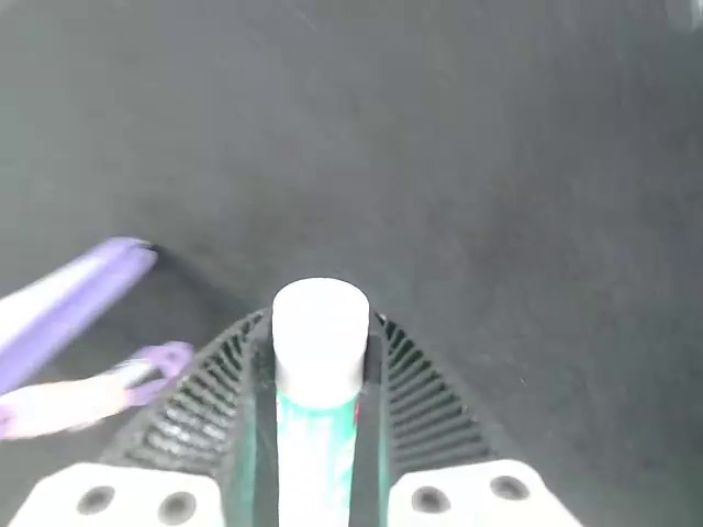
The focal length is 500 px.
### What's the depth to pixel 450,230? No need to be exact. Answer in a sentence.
That's 27 cm.

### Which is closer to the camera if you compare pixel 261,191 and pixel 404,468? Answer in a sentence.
I'd say pixel 404,468.

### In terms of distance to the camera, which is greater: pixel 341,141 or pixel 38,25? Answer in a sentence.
Pixel 38,25 is the more distant one.

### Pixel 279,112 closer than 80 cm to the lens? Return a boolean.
True

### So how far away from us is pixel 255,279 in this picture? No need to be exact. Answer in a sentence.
I'd say 31 cm.

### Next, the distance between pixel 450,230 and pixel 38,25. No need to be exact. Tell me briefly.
Roughly 32 cm.

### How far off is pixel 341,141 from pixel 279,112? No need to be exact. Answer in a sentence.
The distance is about 4 cm.

